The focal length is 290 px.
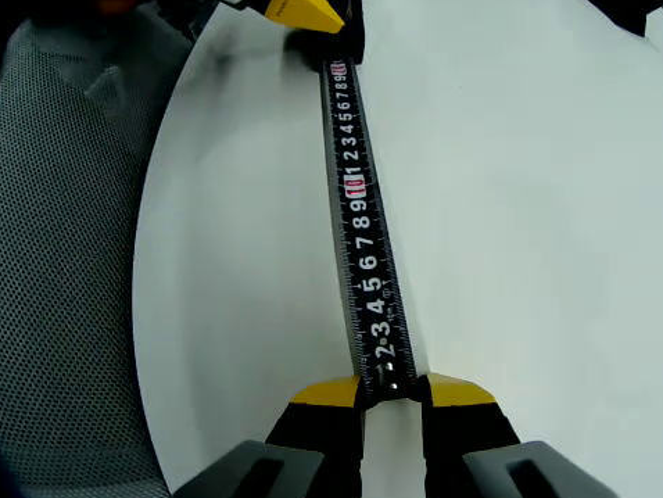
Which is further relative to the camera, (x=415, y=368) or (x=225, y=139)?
(x=225, y=139)

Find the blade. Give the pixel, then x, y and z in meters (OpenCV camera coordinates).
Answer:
(361, 217), at (0.014, -0.015, 0.140)

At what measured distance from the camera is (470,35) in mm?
181

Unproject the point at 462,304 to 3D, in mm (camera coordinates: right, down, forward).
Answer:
(61, 27, 127)

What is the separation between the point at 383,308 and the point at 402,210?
0.174 feet

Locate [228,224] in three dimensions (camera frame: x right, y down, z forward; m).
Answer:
(-0.062, -0.014, 0.166)

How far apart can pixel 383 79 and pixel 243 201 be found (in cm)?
12.4

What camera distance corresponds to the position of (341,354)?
13.3 centimetres

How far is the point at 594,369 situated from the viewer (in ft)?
0.324

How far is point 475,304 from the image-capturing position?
126mm

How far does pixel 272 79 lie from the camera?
20.0 cm

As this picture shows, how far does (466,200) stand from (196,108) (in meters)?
0.220

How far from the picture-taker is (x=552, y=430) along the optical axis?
0.315 ft

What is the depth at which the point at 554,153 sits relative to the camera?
13.7 centimetres

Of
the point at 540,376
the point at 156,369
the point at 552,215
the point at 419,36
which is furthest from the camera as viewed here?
the point at 419,36

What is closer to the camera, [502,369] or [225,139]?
[502,369]

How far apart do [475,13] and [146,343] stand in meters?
0.386

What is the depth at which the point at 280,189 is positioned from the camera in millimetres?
165
